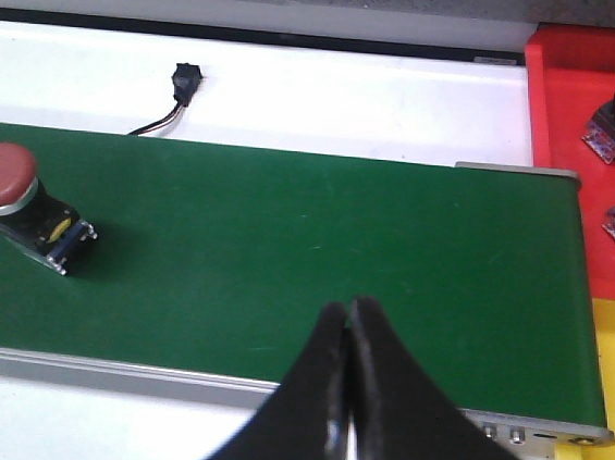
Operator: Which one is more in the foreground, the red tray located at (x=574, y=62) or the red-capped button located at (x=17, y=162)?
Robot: The red-capped button, I think.
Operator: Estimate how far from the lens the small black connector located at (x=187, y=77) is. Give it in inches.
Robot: Its depth is about 18.5 inches.
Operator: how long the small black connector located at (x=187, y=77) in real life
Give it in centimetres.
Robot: 3.7 centimetres or so.
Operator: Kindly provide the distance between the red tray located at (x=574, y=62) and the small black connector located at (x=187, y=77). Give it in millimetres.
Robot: They're about 336 millimetres apart.
